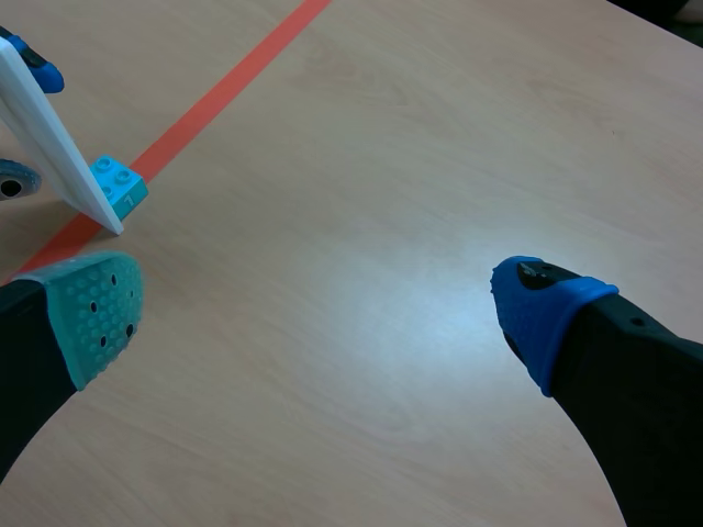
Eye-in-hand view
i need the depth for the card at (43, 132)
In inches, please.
7.8

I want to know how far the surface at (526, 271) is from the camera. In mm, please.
96

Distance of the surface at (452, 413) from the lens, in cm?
28.1

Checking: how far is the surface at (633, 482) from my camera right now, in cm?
7.1

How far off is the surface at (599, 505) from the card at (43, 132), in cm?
38.0

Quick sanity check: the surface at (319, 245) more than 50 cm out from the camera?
No

